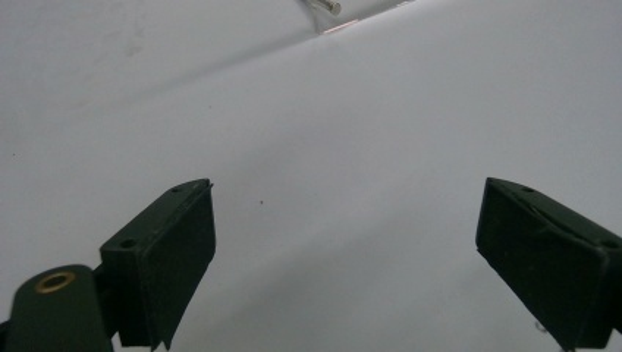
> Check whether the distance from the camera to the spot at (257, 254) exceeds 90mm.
Yes.
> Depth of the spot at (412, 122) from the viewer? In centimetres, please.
17.6
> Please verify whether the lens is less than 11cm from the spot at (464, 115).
No.
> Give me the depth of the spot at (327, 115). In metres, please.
0.183
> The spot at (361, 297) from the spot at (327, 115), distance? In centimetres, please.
10.0
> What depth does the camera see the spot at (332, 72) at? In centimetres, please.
20.2
